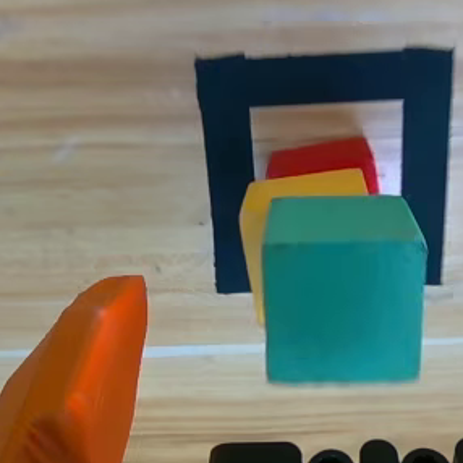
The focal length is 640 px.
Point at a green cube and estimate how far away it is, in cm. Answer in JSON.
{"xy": [342, 258], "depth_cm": 15.5}
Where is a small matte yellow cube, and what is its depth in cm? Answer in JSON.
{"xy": [347, 182], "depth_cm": 21.5}
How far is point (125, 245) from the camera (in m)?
0.283
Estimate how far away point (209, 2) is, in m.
0.245
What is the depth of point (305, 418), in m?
0.317
